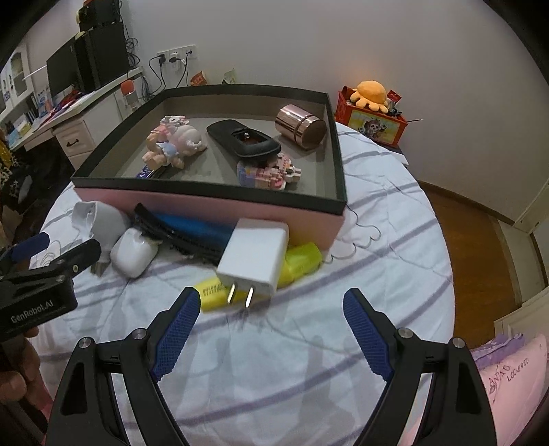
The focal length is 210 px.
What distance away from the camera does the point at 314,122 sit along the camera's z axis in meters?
0.221

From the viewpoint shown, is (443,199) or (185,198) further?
(443,199)

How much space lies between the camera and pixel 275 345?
135 millimetres

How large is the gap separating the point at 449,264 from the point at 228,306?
9.30 inches

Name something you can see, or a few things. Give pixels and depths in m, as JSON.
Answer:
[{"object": "white earbud case", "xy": [134, 252], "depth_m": 0.153}, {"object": "yellow highlighter", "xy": [302, 262], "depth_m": 0.160}, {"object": "pink box", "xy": [205, 206], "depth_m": 0.155}, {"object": "quilt", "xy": [274, 360], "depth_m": 0.128}, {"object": "white charger", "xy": [255, 256], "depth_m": 0.138}]

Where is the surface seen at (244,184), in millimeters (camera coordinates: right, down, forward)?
(-26, -50, 203)

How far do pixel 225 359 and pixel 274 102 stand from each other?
0.331m

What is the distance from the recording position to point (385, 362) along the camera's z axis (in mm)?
60

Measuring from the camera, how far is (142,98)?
0.902m

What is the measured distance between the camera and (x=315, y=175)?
8.99 inches

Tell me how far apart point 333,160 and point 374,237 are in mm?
83

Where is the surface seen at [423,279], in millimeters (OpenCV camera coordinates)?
(148, 43, 163)

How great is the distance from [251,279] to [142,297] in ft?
0.327

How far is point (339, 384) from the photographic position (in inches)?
4.63

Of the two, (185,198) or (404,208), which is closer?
(185,198)

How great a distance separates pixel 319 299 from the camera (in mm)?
154

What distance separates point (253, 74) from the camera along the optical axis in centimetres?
86.6

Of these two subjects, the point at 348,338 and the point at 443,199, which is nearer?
the point at 348,338
